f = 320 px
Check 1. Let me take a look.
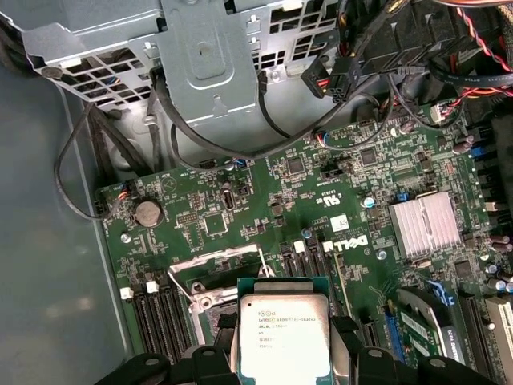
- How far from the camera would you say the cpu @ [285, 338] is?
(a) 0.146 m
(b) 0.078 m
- a
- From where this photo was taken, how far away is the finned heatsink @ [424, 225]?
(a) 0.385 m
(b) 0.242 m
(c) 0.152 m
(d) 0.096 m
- b
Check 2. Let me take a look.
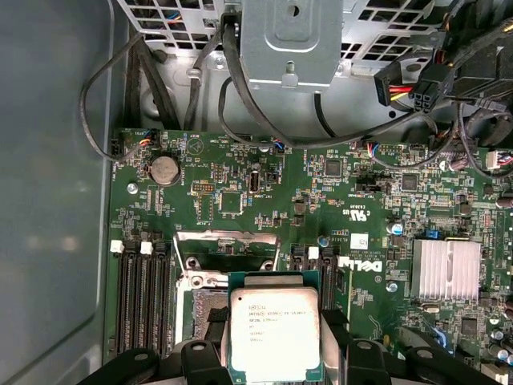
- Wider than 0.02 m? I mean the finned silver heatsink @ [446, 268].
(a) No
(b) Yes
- b
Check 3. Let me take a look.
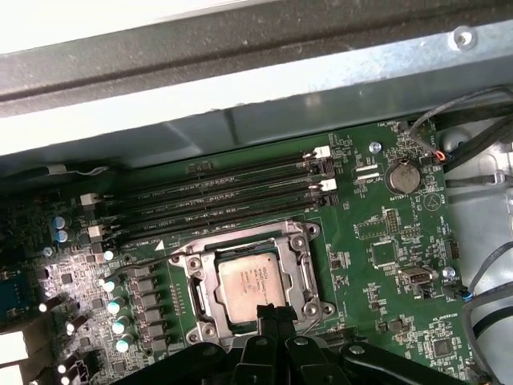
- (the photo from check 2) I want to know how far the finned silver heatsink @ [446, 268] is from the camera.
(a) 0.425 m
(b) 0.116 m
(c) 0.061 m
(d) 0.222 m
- d
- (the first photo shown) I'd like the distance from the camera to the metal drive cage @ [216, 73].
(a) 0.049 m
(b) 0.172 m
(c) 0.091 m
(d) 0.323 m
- b
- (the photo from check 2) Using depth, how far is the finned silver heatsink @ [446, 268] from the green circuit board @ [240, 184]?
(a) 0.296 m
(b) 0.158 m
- b
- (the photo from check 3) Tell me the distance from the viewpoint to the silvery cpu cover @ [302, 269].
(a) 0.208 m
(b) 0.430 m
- a
